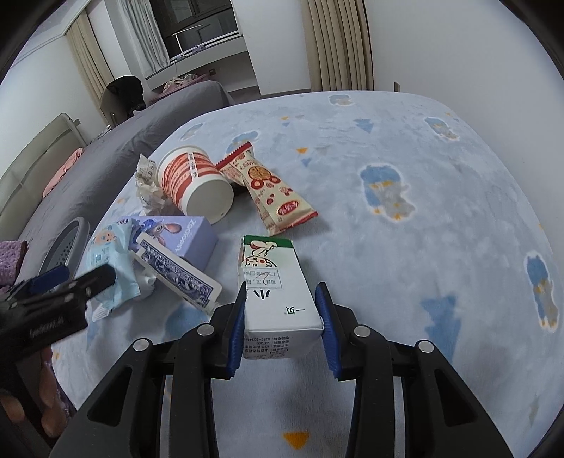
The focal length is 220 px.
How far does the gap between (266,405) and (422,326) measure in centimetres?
11.8

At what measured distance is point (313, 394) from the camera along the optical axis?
11.1 cm

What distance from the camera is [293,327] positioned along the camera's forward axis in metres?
0.091

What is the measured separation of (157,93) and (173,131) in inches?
85.26

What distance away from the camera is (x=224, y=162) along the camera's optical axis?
23.0 centimetres

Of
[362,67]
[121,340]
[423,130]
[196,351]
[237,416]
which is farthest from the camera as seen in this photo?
[362,67]

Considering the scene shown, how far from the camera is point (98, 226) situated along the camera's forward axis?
0.293 metres

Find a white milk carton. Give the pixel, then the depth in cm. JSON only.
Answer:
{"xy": [275, 282], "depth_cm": 11.4}

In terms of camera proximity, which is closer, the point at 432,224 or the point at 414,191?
the point at 432,224

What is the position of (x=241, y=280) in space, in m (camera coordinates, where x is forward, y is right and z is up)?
(0.117, -0.023, -0.022)

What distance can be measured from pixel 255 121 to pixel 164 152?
0.711ft

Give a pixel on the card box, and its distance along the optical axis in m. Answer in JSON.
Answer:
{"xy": [176, 275], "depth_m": 0.153}

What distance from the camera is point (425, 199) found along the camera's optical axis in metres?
0.181

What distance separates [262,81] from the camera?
1.653 m

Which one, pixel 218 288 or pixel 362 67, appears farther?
pixel 362 67

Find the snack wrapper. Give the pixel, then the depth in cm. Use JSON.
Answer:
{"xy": [275, 190], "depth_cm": 18.4}

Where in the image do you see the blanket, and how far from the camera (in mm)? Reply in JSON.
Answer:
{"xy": [423, 176], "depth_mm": 200}

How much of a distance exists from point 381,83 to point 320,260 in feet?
5.383

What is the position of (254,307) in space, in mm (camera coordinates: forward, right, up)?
(99, -14, -31)

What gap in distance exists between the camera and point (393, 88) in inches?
36.28

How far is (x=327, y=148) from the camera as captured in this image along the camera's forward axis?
26.2 cm
